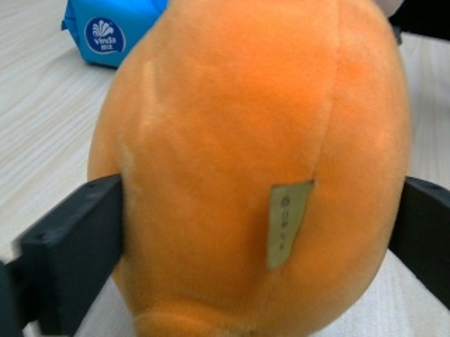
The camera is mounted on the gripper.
Query: Along its longest axis, how long is the small tan label? Tell me briefly.
Result: It comes to about 0.7 inches.
Query: Quick one: depth of the small tan label? Tell me briefly.
Result: Close to 2.6 inches.
